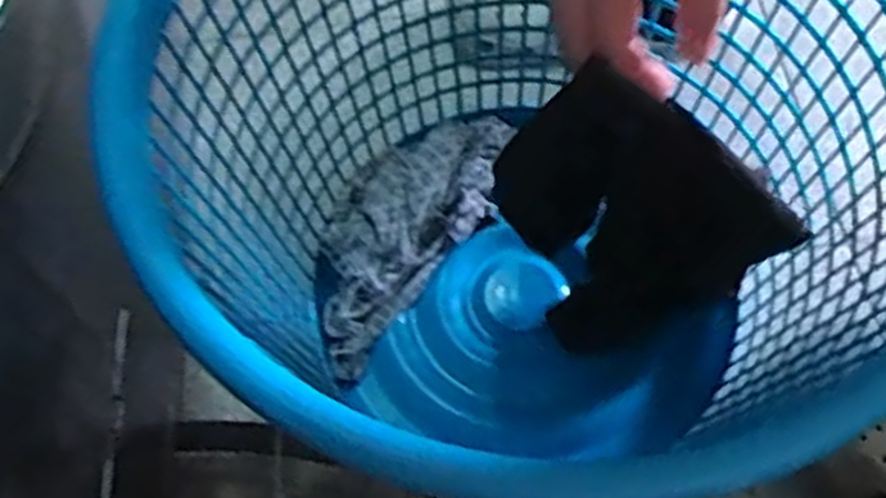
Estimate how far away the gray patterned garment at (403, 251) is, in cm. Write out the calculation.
Opposite edges: (514, 123), (324, 349)
True size ≈ 24.0 cm
Apparent size = √((514 - 324)² + (349 - 123)²) = 295 px
Focal length ≈ 930 px
Distance from the camera = focal length · true size / apparent size = 930 · 24.0 / 295 = 75.7 cm
